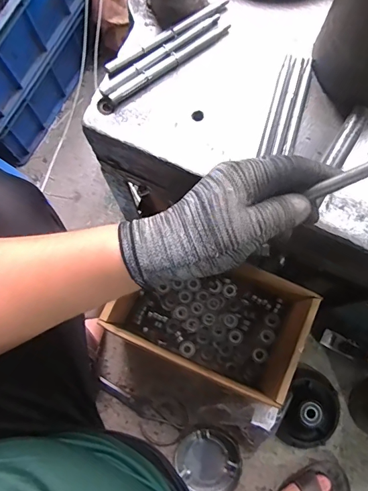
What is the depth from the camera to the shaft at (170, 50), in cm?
44.9
